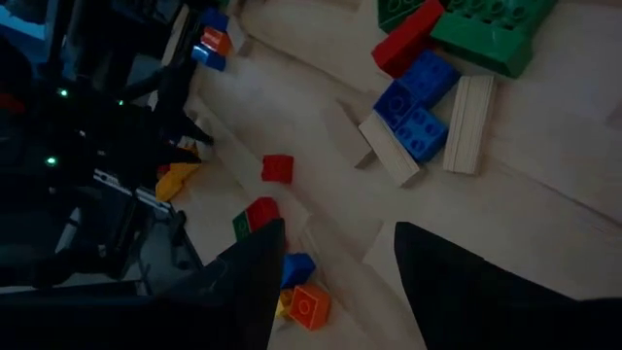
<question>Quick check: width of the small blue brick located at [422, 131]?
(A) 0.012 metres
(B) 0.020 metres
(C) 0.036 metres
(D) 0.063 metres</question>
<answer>(C) 0.036 metres</answer>
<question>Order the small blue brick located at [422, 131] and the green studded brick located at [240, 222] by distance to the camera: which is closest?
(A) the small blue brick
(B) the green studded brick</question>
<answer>(A) the small blue brick</answer>
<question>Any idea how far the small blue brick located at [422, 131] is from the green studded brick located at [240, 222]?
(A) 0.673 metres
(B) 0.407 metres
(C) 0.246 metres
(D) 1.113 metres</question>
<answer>(C) 0.246 metres</answer>
